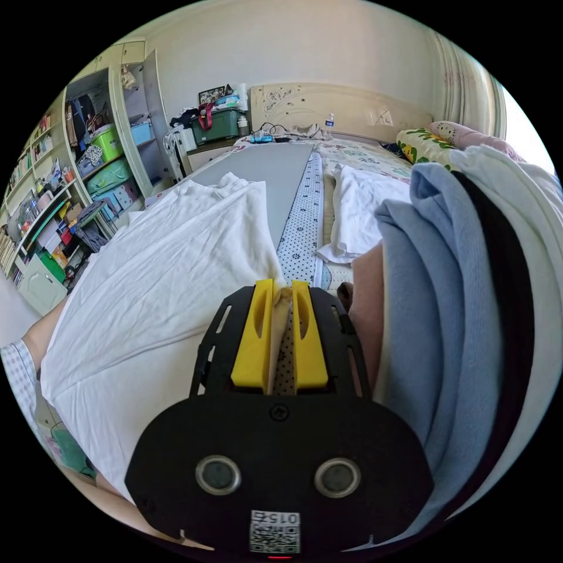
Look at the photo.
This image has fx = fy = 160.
(1) Along the viewing direction, how far away is point (x=355, y=148), in centimeters? Just the number.
Solution: 101.6
(2) Along the viewing direction, how far away is point (x=217, y=186), in centimeters? Just the number.
Solution: 48.1
(3) Along the viewing direction, how far away is point (x=160, y=190), in centimeters? Just the number.
Solution: 211.5
(4) Along the viewing direction, how far away is point (x=315, y=200), in centimeters? Just the number.
Solution: 40.9
(5) Along the viewing direction, how far away is point (x=365, y=230), in centimeters? Just the number.
Solution: 30.6
(6) Along the viewing direction, how far away is point (x=190, y=295), in centimeters? Just the number.
Solution: 22.9
(7) How far does the camera sit from point (x=309, y=164), in centimeters? Just the number.
Solution: 63.1
